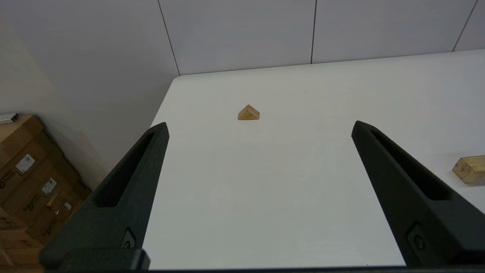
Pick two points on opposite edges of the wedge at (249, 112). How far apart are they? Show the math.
True size ≈ 4.3 cm
Edges: (239, 112), (258, 112)
Size in the image = 258 - 239 = 19 px
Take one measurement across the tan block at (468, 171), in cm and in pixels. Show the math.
True size ≈ 4.2 cm
Edges: (468, 156), (468, 184)
Size in the image = 184 - 156 = 28 px
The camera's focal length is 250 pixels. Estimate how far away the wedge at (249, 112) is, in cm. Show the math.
Depth = focal length × true size / size in the image = 250 × 4.3 / 19 = 56.6 cm
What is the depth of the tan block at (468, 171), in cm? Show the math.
Depth = focal length × true size / size in the image = 250 × 4.2 / 28 = 37.5 cm
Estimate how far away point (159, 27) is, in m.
0.658
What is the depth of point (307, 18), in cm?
64.0
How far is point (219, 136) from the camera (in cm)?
50.4
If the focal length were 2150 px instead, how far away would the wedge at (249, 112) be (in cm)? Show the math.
Depth = focal length × true size / size in the image = 2150 × 4.3 / 19 = 486.6 cm
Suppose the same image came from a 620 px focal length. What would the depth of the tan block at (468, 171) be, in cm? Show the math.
Depth = focal length × true size / size in the image = 620 × 4.2 / 28 = 93.0 cm
